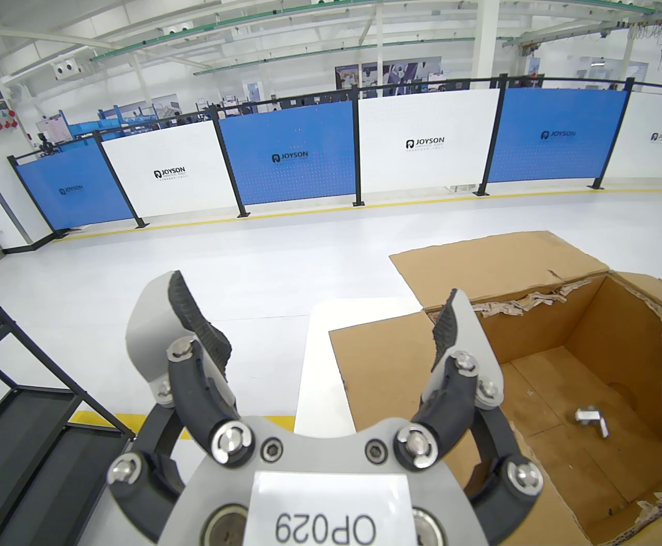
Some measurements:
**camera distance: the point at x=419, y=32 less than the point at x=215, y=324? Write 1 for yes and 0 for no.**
0

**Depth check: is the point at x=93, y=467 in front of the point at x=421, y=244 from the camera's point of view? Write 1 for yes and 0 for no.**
1

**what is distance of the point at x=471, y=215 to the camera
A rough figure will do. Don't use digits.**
Two hundred forty-eight centimetres

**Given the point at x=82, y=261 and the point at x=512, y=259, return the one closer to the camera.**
The point at x=512, y=259

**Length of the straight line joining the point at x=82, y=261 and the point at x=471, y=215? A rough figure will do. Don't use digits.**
Four hundred eight centimetres

